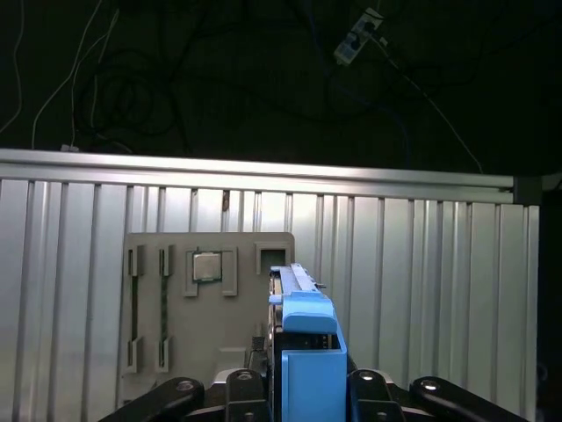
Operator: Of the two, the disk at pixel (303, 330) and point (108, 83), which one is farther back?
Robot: point (108, 83)
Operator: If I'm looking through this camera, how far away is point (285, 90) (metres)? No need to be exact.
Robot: 1.25 metres
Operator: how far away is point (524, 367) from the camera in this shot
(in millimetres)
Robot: 448 millimetres
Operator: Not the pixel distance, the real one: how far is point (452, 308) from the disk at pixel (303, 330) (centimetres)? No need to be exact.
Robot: 40 centimetres
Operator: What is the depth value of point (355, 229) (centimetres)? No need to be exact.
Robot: 44 centimetres
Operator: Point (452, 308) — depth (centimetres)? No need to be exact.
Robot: 45 centimetres
